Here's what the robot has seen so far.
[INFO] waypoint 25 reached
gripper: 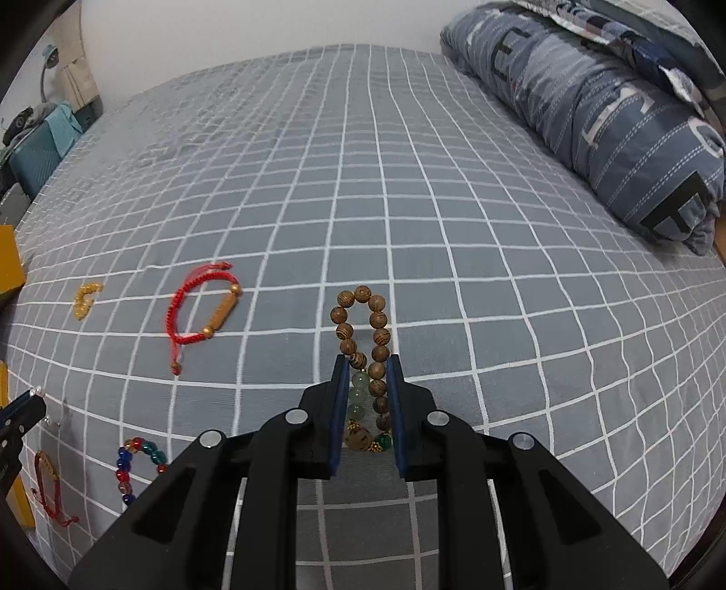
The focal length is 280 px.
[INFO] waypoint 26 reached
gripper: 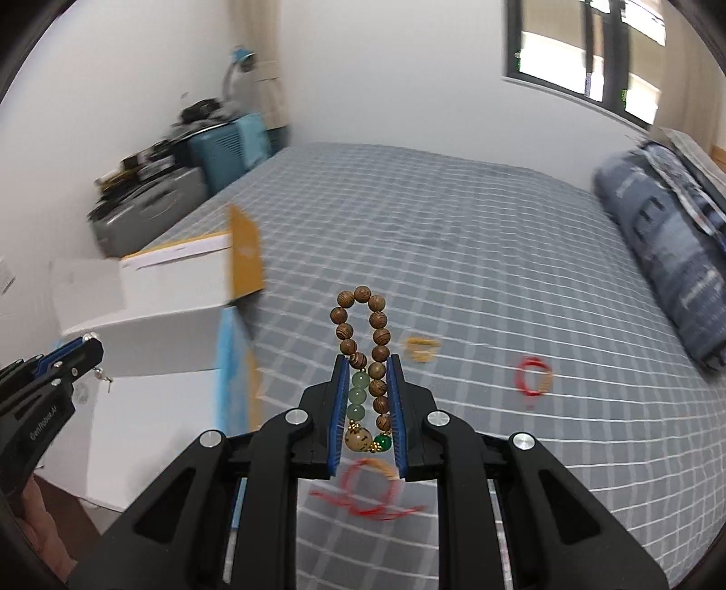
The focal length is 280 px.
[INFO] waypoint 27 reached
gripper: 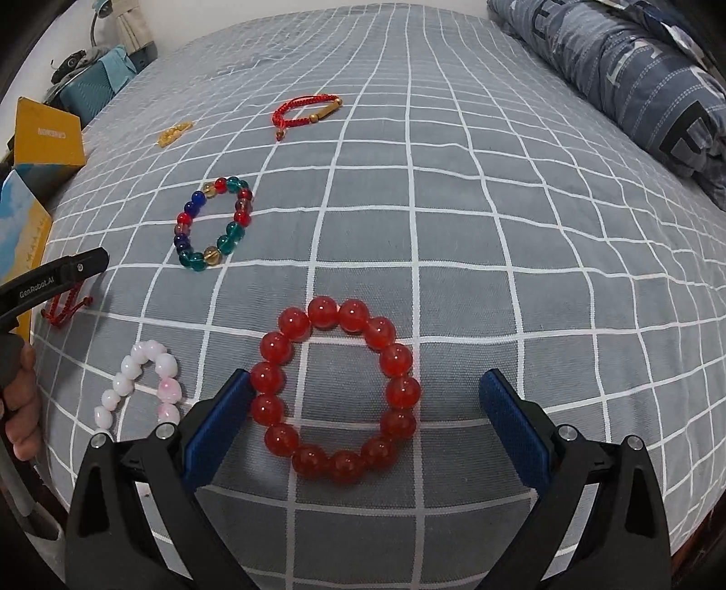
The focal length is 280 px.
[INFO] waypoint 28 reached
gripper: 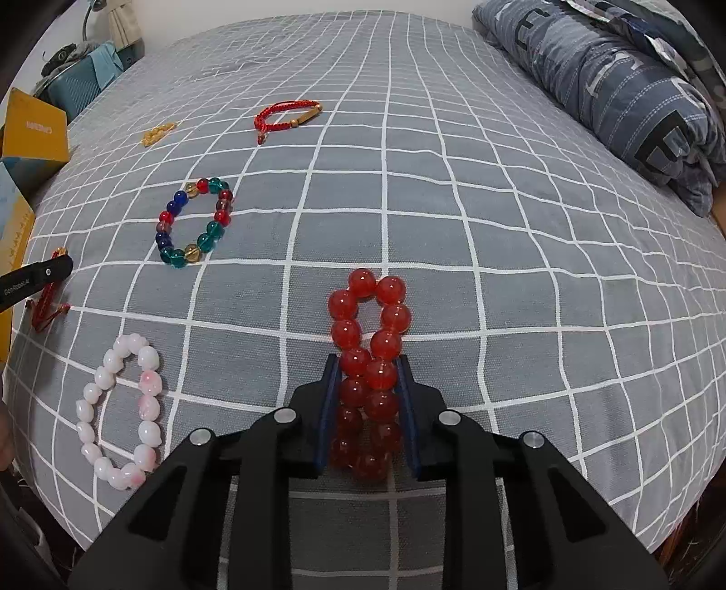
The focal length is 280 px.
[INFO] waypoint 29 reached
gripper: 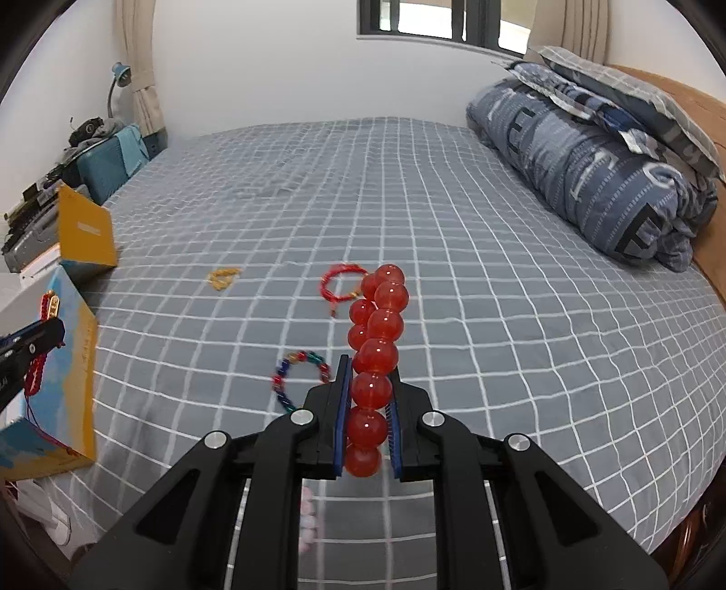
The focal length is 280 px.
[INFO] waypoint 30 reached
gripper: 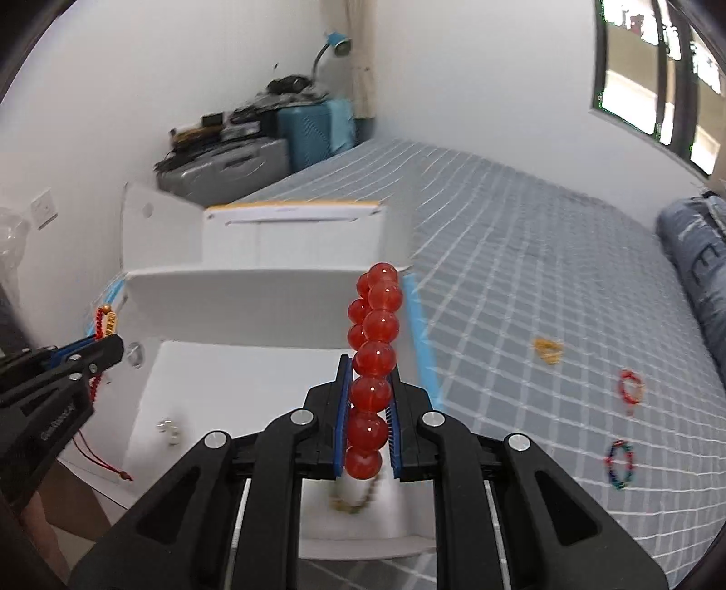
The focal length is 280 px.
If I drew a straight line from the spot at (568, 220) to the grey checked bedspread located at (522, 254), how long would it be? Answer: 39.7 centimeters
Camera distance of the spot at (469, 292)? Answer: 45.0 centimeters
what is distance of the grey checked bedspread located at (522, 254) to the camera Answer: 58.4 centimeters
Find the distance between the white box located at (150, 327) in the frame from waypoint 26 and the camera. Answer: 27.2 centimeters
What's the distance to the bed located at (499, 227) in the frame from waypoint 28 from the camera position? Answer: 16.1 centimeters
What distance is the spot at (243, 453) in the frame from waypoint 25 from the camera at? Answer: 6.2 centimeters
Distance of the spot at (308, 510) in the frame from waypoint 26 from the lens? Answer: 22.8 centimeters
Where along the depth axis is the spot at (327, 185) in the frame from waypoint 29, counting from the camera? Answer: 62.2 centimeters
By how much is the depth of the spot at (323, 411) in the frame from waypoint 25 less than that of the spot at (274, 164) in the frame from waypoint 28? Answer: 9.7 centimeters
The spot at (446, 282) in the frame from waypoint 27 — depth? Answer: 12.8 centimeters
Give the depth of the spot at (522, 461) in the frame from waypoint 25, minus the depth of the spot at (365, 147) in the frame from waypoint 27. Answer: -12.6 centimeters
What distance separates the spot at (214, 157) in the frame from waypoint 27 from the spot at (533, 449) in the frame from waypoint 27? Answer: 26.5 centimeters
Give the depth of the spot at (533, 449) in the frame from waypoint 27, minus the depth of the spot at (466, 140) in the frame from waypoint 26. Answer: -89.8 centimeters
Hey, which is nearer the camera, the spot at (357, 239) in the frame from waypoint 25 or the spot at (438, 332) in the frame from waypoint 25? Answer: the spot at (438, 332) in the frame from waypoint 25
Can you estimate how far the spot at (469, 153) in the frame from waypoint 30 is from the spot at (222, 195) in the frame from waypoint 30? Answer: 98.9 centimeters
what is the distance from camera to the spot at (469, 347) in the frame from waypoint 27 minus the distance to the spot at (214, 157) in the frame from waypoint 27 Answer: -7.0 centimeters
